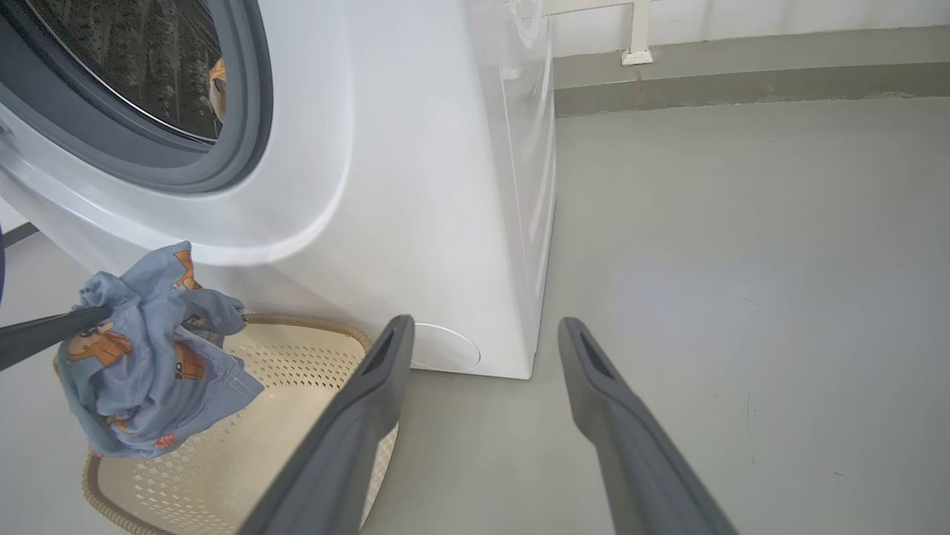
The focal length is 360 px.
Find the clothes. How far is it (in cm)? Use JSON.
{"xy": [148, 356], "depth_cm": 25.9}
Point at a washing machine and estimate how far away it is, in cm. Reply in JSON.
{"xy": [416, 186], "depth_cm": 25.1}
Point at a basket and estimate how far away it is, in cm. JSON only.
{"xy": [296, 387], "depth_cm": 51.1}
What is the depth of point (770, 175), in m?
0.60
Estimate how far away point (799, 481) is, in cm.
32.3
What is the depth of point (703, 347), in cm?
43.1
